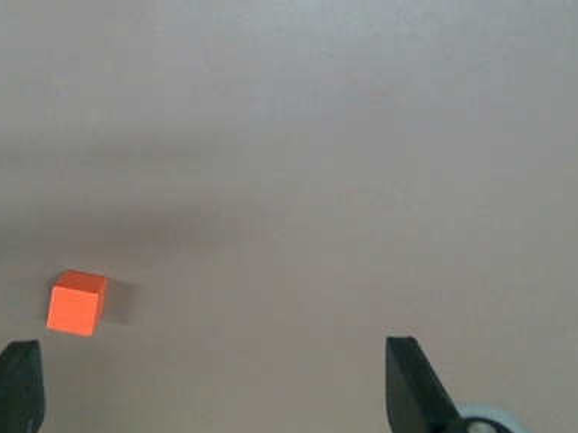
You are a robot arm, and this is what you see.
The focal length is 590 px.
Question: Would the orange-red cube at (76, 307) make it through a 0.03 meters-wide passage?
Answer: Nope.

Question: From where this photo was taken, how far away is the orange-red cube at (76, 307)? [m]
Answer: Approximately 0.625 meters.

